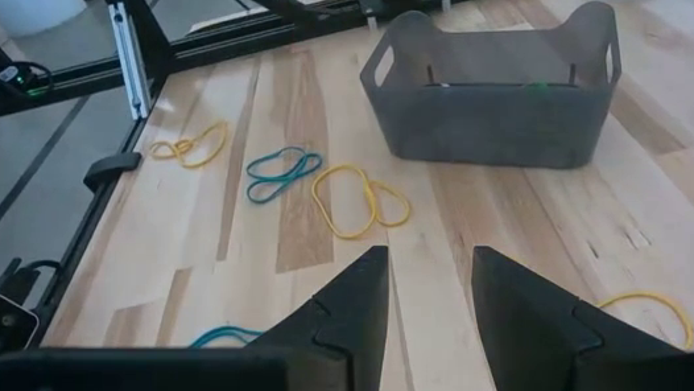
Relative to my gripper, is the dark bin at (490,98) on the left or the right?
Pretty sure it's right.

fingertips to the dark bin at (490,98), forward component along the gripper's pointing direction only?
Approx. 0.213 meters.

